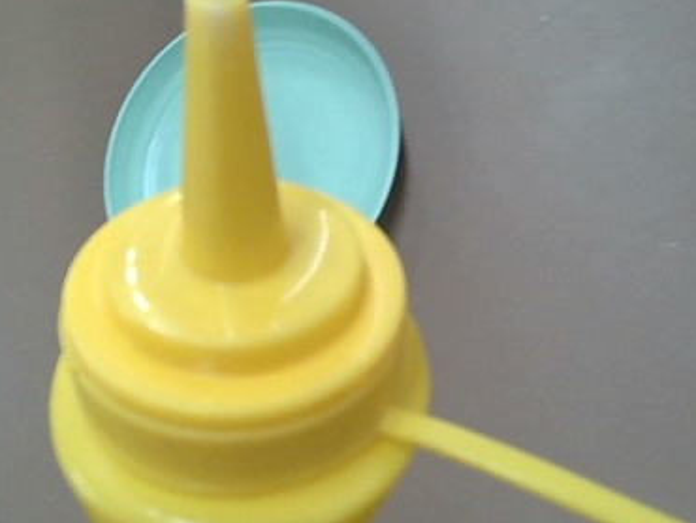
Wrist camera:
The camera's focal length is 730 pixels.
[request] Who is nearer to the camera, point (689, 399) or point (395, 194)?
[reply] Point (689, 399).
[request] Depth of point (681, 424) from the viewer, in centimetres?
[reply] 36 centimetres.
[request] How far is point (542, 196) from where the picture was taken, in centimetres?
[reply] 40 centimetres.
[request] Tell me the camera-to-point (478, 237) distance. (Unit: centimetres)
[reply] 41 centimetres.
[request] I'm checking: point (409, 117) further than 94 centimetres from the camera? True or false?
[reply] False.
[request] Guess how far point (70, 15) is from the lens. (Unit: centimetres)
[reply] 54 centimetres.
